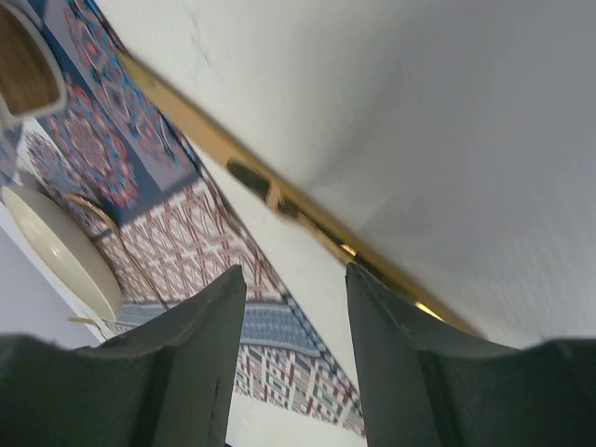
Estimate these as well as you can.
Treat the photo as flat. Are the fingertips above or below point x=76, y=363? above
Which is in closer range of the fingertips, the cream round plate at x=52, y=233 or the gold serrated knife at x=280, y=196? gold serrated knife
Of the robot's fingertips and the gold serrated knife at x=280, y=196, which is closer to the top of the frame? the gold serrated knife at x=280, y=196
